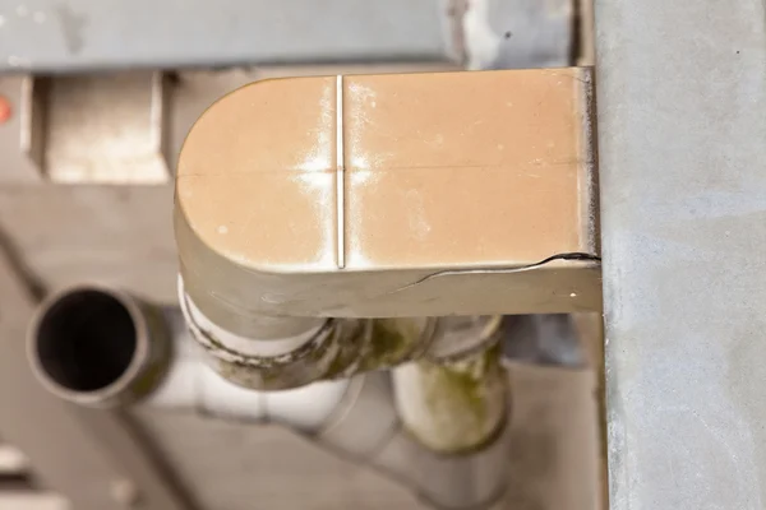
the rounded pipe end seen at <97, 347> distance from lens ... 99.9cm
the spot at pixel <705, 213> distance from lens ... 57.3cm
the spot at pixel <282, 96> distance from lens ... 60.9cm
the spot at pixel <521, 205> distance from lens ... 59.1cm
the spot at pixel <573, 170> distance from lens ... 59.5cm
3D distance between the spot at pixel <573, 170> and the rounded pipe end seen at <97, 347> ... 53.3cm
